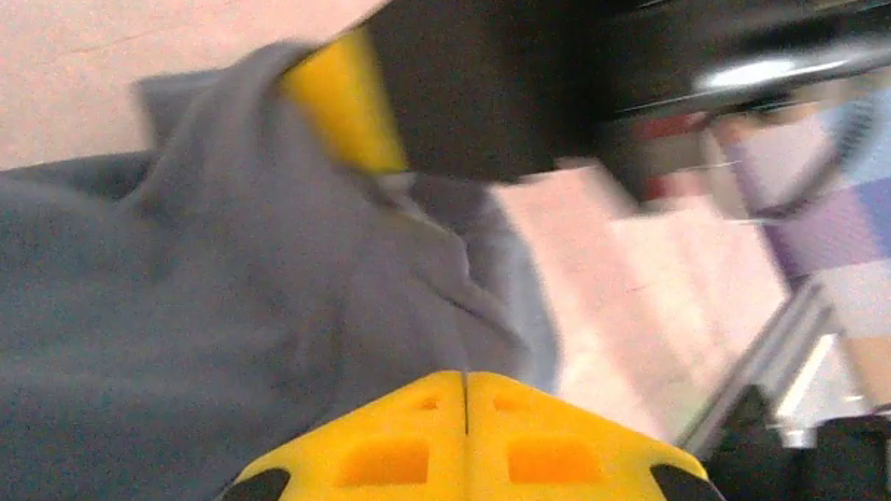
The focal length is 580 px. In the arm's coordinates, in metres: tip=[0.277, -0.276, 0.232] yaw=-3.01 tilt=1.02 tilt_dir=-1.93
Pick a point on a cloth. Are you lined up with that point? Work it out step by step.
Cloth: pixel (221, 317)
Going straight down, the gripper lands at: (186, 419)
Gap right in the image ≈ 0.006 m
Gap up in the image ≈ 0.040 m
Image right, in the arm's axes = (cos(yaw), sin(yaw)) = (cos(-3.01), sin(-3.01)) = (-0.991, -0.131)
Image up, in the arm's axes = (-sin(yaw), cos(yaw)) = (0.131, -0.991)
Move = gap right × image right + gap up × image up = 0.006 × (-0.991, -0.131) + 0.040 × (0.131, -0.991) = (-0.001, -0.040) m
Target = tip + move = (0.277, -0.276) + (-0.001, -0.040) = (0.276, -0.316) m
Length of the move = √((-0.001)² + (-0.040)²) = 0.040 m
Lined up (within 0.02 m)? 0.040 ≥ 0.02, so no
